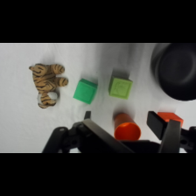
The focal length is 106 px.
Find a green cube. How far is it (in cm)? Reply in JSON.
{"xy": [85, 91], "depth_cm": 30.4}
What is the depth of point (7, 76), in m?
0.347
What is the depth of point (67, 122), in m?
0.391
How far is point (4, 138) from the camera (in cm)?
42.0
